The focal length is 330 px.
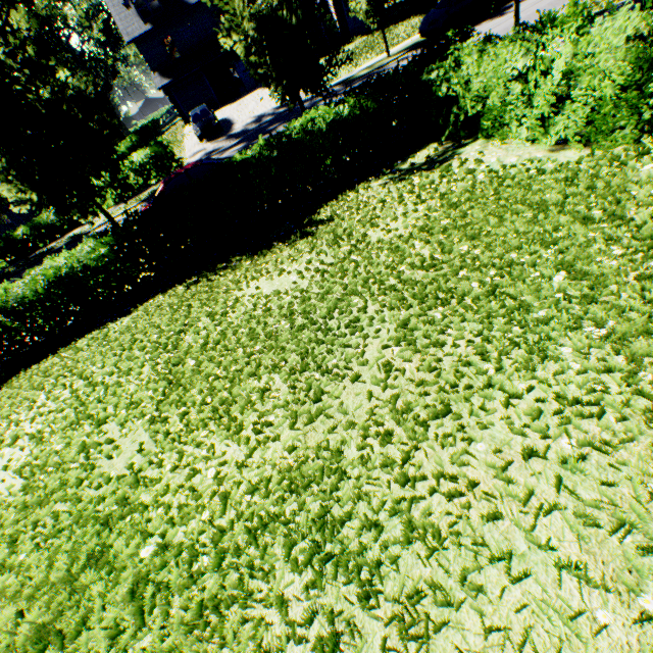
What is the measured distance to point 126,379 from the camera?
214 inches

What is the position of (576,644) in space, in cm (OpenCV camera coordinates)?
(100, 127, 131)

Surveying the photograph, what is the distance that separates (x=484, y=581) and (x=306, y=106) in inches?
902

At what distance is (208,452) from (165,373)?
226 centimetres

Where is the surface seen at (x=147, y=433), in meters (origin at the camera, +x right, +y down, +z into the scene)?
(-2.18, 1.30, 3.97)

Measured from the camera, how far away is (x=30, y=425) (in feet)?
18.9

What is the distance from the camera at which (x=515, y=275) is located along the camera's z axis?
331 centimetres

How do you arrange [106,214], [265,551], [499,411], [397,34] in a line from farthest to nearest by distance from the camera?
[397,34] > [106,214] > [499,411] > [265,551]

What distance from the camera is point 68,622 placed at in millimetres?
2215

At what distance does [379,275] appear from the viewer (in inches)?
180

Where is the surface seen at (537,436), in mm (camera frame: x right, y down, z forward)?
(1303, 678, 2020)

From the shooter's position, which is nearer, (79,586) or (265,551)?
(265,551)

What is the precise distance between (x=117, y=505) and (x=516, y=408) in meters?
3.46

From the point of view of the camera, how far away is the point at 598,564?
1.48 meters

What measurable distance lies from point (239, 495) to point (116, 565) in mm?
987

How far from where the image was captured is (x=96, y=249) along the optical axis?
8758 mm

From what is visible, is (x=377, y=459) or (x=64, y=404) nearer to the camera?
(x=377, y=459)

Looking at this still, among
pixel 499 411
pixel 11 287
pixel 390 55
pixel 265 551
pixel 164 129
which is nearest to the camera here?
pixel 265 551

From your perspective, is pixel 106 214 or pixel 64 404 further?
pixel 106 214

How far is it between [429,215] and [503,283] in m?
2.29

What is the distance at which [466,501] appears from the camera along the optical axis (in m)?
1.77

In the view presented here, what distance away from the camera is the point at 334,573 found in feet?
5.76

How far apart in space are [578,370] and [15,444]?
7619mm
